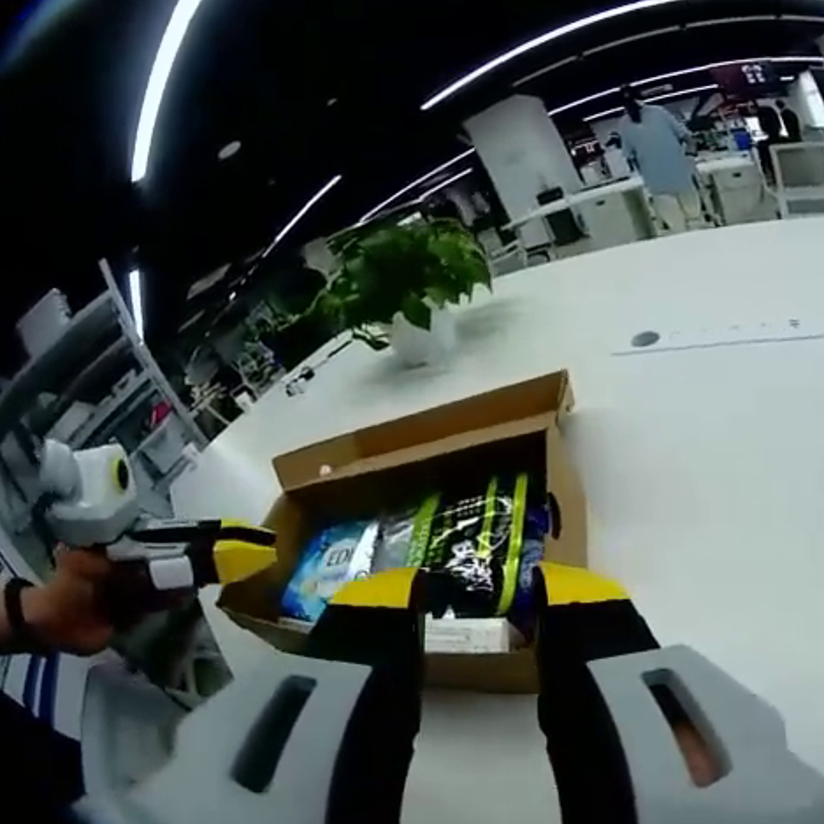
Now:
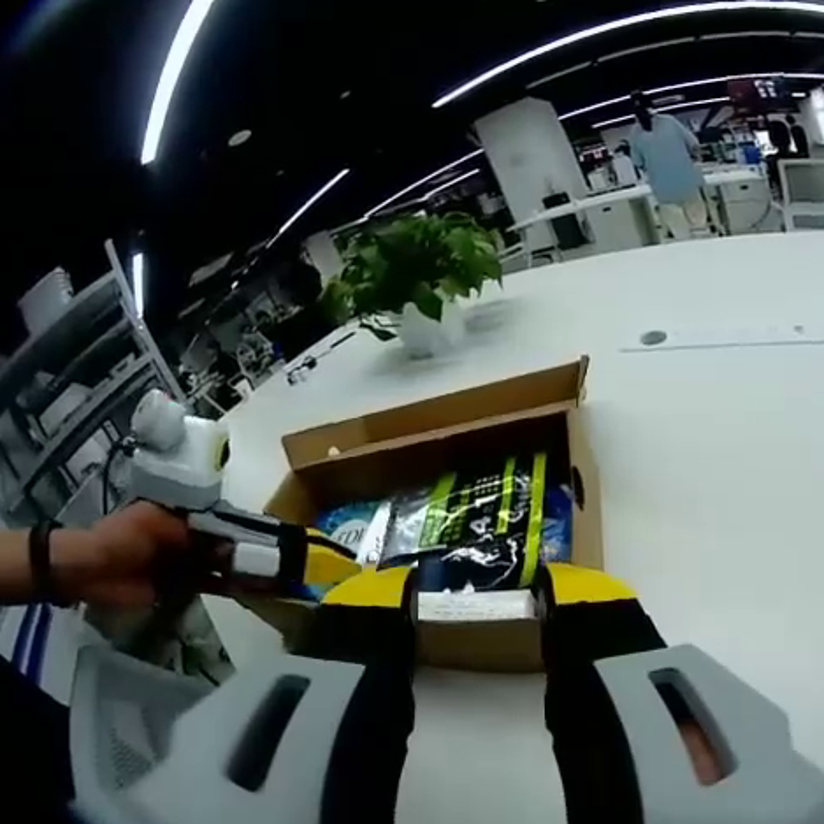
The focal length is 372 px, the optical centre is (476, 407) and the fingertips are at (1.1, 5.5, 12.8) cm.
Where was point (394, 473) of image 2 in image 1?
[381, 493]
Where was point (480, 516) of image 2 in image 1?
[461, 540]
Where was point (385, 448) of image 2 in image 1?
[373, 469]
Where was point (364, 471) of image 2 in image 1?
[353, 491]
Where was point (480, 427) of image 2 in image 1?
[464, 446]
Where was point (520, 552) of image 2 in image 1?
[500, 579]
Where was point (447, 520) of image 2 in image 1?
[431, 543]
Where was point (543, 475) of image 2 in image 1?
[524, 496]
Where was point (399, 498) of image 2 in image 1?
[386, 517]
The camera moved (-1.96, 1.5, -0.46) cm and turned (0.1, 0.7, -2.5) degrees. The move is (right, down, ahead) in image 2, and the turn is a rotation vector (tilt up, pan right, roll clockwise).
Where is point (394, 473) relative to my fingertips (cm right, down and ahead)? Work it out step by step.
In image 1: (381, 493)
Lens distortion: too large to triangulate
Estimated depth ≈ 32.3 cm
Right of the camera ≈ -7.3 cm
Down from the camera ≈ 5.9 cm
Offset = (right, down, depth) − fingertips = (-7.3, 5.9, 32.3) − (1.1, 5.5, 12.8) = (-8.4, 0.4, 19.5) cm
If I closed now, would that point be between the fingertips? no
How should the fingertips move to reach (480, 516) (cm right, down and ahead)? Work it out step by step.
In image 1: (461, 540)
Lens distortion: small
Without the rotation = (461, 540) rotated by (-0.1, -0.7, 2.5) degrees = (451, 540)
Disparity in x = 451 − 480 = -29 px
Pixels from centre = 451 − 476 = -25 px
Depth = (focal length × move right − pixels from centre × move ahead) / disparity = (372 × (-1.96) − (-25) × (-0.46)) / (-29) = (-729.12 − 11.5) / (-29) = -740.62 / (-29) = 25.5 cm
Right of the camera ≈ 0.3 cm
Down from the camera ≈ 7.8 cm
Offset = (right, down, depth) − fingertips = (0.3, 7.8, 25.5) − (1.1, 5.5, 12.8) = (-0.8, 2.3, 12.7) cm
If I closed now, would that point be between the fingertips? no
